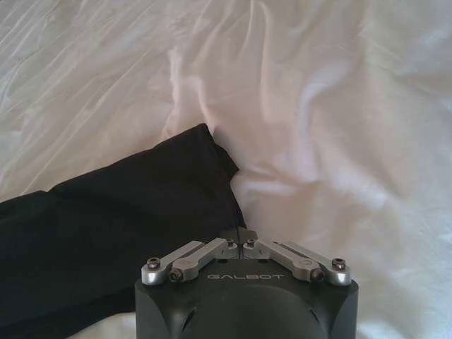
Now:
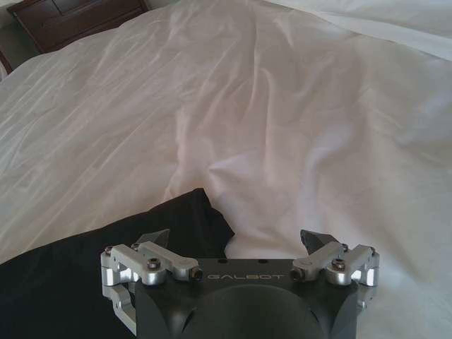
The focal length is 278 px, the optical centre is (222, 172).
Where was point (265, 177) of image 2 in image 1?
[260, 114]
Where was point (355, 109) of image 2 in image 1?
[354, 44]
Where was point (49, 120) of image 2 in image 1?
[35, 63]
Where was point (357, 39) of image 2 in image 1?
out of view
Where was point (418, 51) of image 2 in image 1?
out of view
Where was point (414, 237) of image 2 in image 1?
[401, 164]
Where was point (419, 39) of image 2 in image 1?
out of view
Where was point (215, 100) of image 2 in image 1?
[210, 38]
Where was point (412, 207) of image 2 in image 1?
[401, 137]
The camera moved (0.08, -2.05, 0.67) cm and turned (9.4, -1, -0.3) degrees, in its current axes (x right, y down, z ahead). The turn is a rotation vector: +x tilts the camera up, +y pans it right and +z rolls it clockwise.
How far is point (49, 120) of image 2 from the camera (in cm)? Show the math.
In image 1: (35, 63)
Lens distortion: small
With the camera's turn undone = (35, 63) rotated by (-9.4, 1, 0.3) degrees = (51, 113)
Parallax in y = 113 − 120 = -7 px, too small to triangulate
Depth by eye ≈ 69.1 cm
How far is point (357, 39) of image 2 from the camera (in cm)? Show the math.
In image 1: out of view, so can't triangulate
Depth by eye ≈ 49.2 cm
